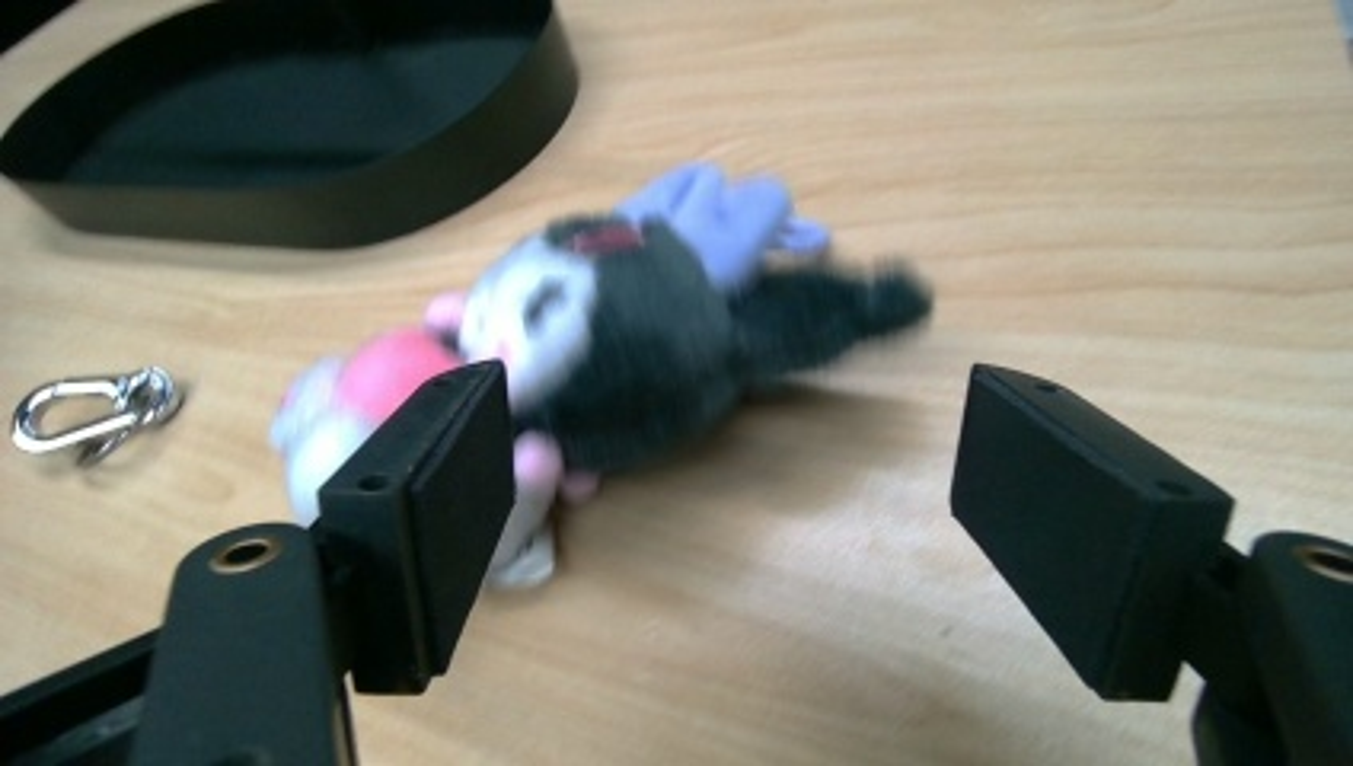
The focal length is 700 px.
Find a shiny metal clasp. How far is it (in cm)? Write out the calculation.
Pixel: (142, 390)
Endpoints: (91, 376), (102, 455)
Apparent size = sqrt((102 - 91)^2 + (455 - 376)^2) = 80 px
Actual size: about 2.7 cm
Depth = focal length * actual size / apparent size = 700 * 2.7 / 80 = 23.6 cm
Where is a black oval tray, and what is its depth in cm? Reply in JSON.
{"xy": [295, 122], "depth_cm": 32.1}
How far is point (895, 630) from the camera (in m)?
0.131
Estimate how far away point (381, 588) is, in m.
0.068
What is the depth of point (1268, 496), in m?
0.129
